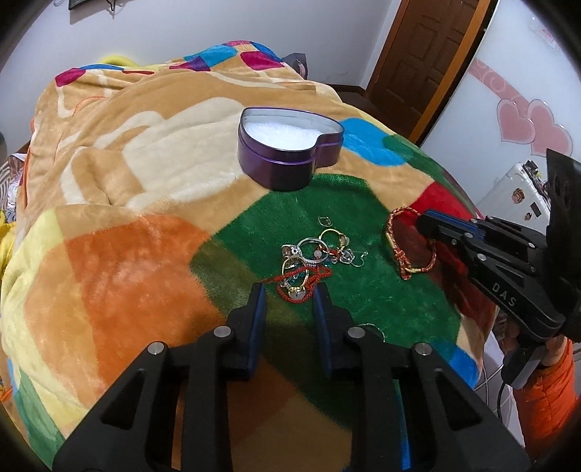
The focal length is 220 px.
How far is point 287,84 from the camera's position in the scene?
40.6cm

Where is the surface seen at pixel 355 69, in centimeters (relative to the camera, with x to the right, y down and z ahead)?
(60.5, -152.5, 159.9)

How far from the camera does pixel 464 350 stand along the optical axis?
11.1 centimetres

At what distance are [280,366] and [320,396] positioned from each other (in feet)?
0.085

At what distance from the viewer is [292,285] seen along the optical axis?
0.129 m

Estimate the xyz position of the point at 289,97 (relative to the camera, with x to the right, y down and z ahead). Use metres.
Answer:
(-0.001, -0.201, 0.286)

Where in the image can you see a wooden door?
(425, 47)

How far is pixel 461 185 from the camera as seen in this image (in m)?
0.897

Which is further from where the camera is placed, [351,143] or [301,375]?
[351,143]

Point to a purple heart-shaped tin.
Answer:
(291, 145)

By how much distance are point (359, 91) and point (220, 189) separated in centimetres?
230.9

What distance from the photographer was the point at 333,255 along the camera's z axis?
14.6 centimetres

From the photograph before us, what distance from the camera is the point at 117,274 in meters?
0.095

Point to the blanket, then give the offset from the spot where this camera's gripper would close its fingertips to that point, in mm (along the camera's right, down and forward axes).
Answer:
(399, 247), offset (85, -24, 28)

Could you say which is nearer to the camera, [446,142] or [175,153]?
[175,153]

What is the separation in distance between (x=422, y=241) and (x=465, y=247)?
46mm

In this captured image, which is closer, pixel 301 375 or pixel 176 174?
pixel 301 375

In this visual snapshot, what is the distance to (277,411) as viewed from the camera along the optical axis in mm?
78

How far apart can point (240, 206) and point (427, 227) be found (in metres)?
0.150

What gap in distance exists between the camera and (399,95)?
1.497 metres
